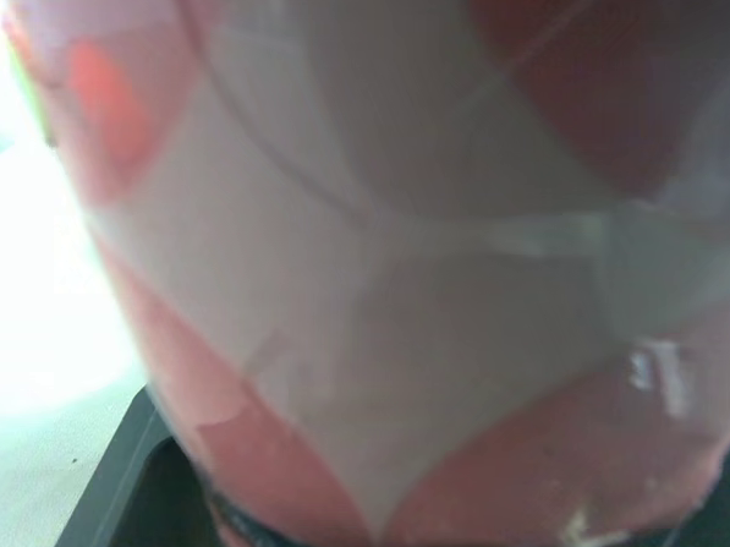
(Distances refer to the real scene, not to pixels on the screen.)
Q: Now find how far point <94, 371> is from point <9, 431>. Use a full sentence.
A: The vector from point <9, 431> to point <94, 371> has a length of 2.5 cm.
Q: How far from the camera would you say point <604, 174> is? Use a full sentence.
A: Looking through the camera, point <604, 174> is about 5.2 cm away.
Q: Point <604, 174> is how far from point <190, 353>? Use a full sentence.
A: The vector from point <190, 353> to point <604, 174> has a length of 5.5 cm.
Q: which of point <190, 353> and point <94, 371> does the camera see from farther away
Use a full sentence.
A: Of point <190, 353> and point <94, 371>, the one sitting further away is point <94, 371>.
